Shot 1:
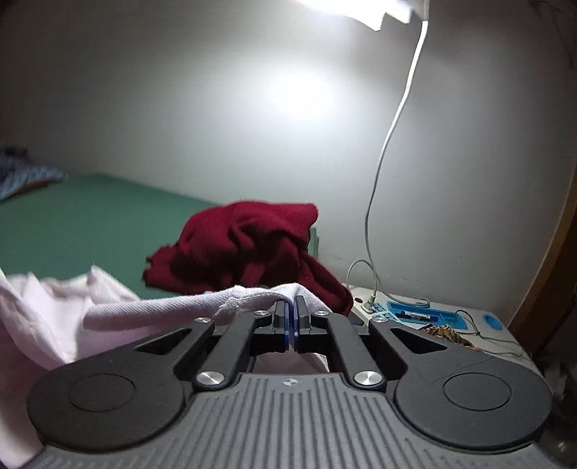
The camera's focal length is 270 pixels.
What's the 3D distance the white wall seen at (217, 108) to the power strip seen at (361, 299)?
Approximately 0.667 metres
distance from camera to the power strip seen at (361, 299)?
Approximately 0.674 metres
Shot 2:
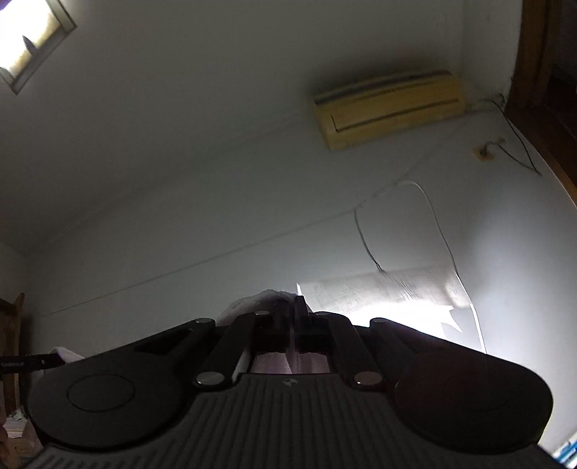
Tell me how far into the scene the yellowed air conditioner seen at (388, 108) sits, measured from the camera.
Approximately 1.014 metres
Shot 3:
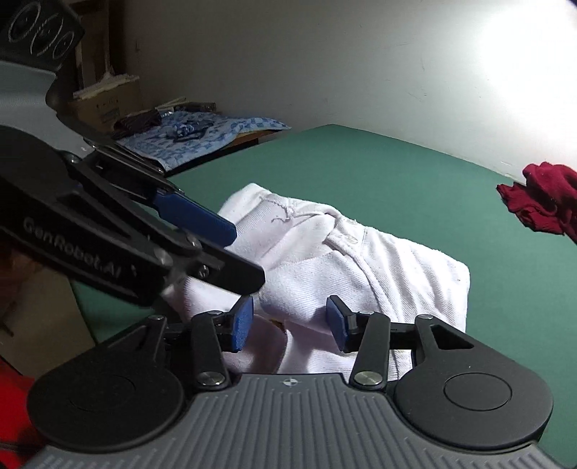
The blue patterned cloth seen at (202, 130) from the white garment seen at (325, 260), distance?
Approximately 0.750 metres
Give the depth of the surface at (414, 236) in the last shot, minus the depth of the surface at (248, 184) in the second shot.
-0.844 metres
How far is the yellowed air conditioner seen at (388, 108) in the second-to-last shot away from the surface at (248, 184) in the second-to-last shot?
Approximately 0.703 metres
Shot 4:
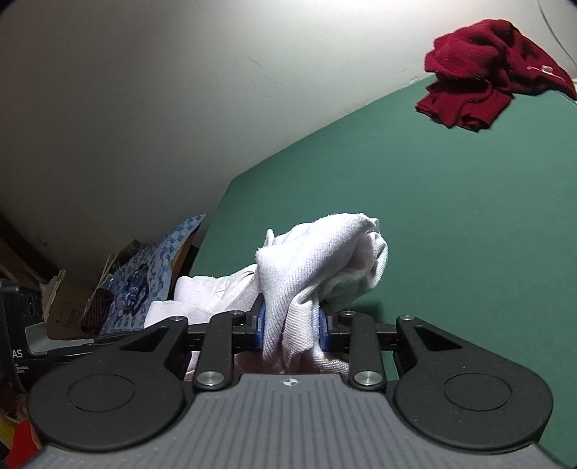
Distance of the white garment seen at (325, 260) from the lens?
Approximately 0.126 metres
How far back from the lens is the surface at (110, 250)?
Approximately 1.130 metres
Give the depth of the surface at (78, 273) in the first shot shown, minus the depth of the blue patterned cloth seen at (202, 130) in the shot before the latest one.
-0.468 metres
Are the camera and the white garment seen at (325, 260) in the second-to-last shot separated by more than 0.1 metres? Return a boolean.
True
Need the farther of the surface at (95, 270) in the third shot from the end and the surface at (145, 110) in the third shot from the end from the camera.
The surface at (95, 270) in the third shot from the end
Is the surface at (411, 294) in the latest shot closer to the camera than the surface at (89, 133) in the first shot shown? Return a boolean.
True
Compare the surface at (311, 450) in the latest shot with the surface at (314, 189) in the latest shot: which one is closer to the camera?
The surface at (311, 450) in the latest shot
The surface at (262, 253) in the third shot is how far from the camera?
Approximately 0.215 metres
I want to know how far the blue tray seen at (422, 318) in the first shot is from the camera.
Approximately 0.659 metres
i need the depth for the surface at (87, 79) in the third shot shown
Approximately 1.873 metres
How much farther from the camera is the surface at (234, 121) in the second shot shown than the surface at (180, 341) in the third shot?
1.144 metres
